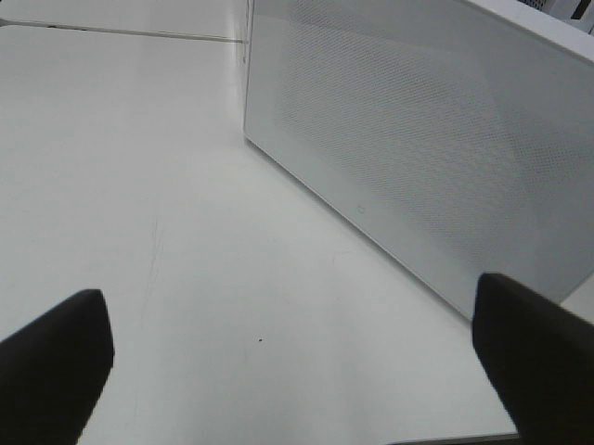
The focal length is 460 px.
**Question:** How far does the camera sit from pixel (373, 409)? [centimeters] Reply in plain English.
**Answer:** Looking through the camera, pixel (373, 409) is about 32.3 centimeters away.

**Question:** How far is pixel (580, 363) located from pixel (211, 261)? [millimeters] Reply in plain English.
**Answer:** A string stretched from pixel (580, 363) to pixel (211, 261) would measure 333 millimeters.

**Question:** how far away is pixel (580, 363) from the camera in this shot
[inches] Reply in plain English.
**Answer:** The range from the camera to pixel (580, 363) is 3.2 inches.

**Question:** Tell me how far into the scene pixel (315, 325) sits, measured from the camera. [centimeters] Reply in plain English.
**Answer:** The camera is separated from pixel (315, 325) by 36.0 centimeters.

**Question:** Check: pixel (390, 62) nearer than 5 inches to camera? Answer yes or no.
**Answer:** no

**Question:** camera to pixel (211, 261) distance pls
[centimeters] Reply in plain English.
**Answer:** The camera sees pixel (211, 261) at a depth of 39.0 centimeters.

